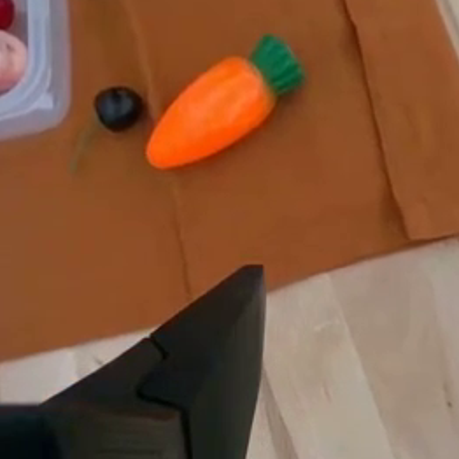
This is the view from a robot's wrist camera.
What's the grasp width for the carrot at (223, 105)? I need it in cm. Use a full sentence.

The span of the carrot at (223, 105) from edge to edge is 3.7 centimetres.

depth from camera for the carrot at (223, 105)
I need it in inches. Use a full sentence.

The distance between the lens and the carrot at (223, 105) is 11.4 inches.

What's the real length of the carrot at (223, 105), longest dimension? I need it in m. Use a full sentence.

The object referred to as the carrot at (223, 105) is roughly 0.092 metres long.

